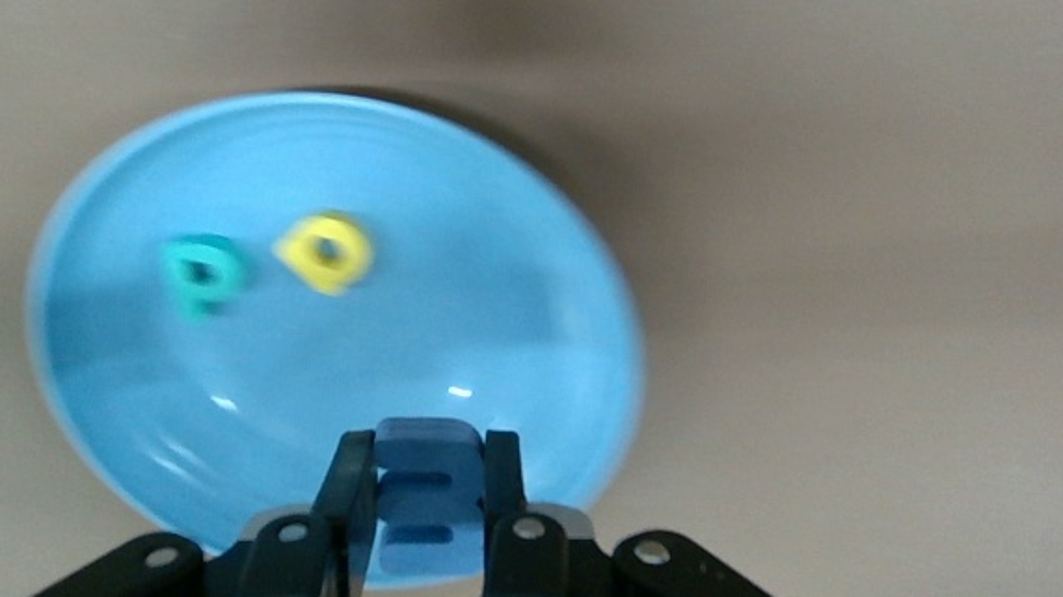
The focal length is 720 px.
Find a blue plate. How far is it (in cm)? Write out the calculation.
Location: (490, 317)
Edges: (30, 348), (620, 275)
Size in pixels = √((620 - 30)² + (348 - 275)²) = 594 px
Real size ≈ 19.1 cm
Distance from the camera = focal length · real size / size in pixels = 720 · 19.1 / 594 = 23.2 cm
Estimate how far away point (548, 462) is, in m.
0.26
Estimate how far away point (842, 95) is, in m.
0.22
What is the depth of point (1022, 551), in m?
0.29
